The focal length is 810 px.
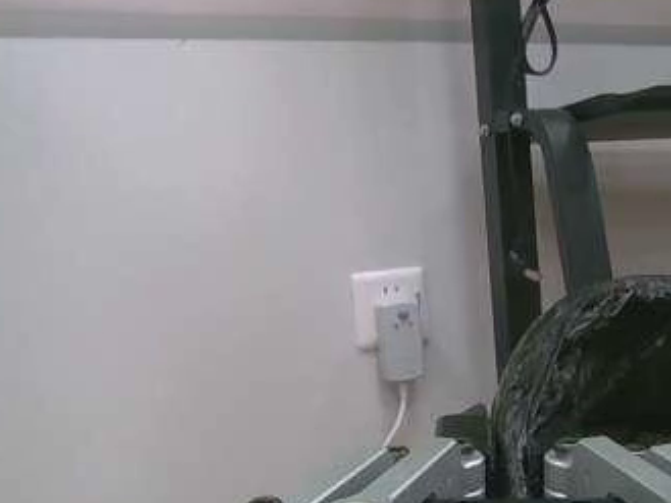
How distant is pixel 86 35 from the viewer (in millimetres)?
815

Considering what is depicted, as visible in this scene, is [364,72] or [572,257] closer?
[572,257]

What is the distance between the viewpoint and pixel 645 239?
100.0 centimetres

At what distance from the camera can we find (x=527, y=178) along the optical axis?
0.807m

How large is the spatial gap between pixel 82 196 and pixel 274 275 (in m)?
0.200

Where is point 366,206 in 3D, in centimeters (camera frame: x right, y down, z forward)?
(3.5, -4.9, 89.5)

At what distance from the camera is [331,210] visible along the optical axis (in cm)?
88.4

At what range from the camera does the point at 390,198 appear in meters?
0.903

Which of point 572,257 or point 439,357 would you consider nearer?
point 572,257

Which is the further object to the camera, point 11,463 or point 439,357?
point 439,357

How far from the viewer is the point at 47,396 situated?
0.811 m

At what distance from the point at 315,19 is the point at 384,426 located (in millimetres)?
453

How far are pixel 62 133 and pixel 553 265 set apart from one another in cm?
55.5

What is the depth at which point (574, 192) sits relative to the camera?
0.684m

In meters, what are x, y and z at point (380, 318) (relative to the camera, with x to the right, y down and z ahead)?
(0.050, 0.073, 0.873)

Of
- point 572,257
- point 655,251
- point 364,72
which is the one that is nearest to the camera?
point 572,257

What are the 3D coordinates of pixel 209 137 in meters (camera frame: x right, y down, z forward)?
(-0.126, -0.115, 0.848)

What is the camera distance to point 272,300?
34.16 inches

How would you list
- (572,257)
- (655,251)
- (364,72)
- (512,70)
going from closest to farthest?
(572,257)
(512,70)
(364,72)
(655,251)

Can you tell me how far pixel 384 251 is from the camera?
0.901 meters

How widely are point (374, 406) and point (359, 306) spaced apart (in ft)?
0.374

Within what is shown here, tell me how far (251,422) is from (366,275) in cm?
19.5

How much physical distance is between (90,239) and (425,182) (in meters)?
0.354
